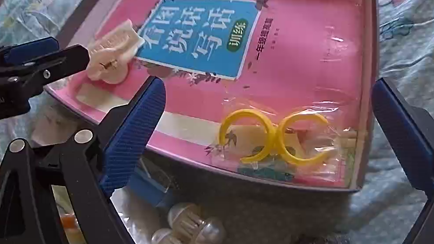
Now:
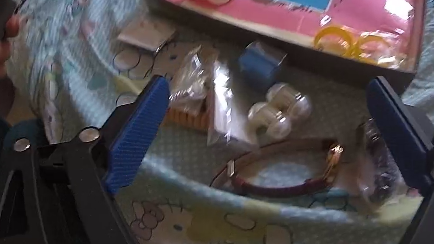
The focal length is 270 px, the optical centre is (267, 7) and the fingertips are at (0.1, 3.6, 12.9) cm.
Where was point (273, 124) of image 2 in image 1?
out of view
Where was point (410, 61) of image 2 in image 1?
[359, 141]
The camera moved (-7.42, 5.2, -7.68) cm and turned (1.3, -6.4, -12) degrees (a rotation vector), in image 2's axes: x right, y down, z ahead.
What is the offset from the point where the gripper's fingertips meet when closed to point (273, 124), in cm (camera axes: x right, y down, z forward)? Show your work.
Same point in image 1: out of view, so can't triangulate
Depth by eye ≈ 17.9 cm
Right of the camera ≈ 0.4 cm
Down from the camera ≈ 8.3 cm
From the fingertips = (right, down, depth) - fingertips = (0.4, 8.3, 17.9) - (0.1, 3.6, 12.9) = (0.3, 4.7, 5.0) cm
Between the fingers? no
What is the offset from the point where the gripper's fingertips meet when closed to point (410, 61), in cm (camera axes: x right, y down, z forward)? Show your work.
Same point in image 1: (359, 141)
Lens distortion: too large to triangulate
Depth by eye ≈ 20.6 cm
Right of the camera ≈ 12.2 cm
Down from the camera ≈ 4.6 cm
From the fingertips = (right, down, depth) - fingertips = (12.2, 4.6, 20.6) - (0.1, 3.6, 12.9) = (12.1, 1.0, 7.7) cm
Between the fingers? no
